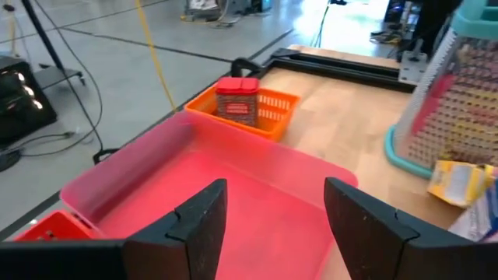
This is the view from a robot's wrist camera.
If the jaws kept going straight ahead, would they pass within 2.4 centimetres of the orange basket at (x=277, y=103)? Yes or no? No.
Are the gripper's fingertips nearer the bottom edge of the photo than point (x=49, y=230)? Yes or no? No.
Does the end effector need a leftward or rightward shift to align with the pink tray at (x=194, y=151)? Left.
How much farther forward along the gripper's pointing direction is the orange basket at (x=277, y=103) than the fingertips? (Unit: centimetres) 32.2 centimetres.
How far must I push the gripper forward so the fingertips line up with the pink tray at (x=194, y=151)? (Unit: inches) 10.3 inches.
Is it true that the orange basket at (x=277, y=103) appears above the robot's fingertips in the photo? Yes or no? Yes.
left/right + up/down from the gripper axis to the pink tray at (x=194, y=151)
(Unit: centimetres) Left: 9.7 centimetres and down: 8.9 centimetres.
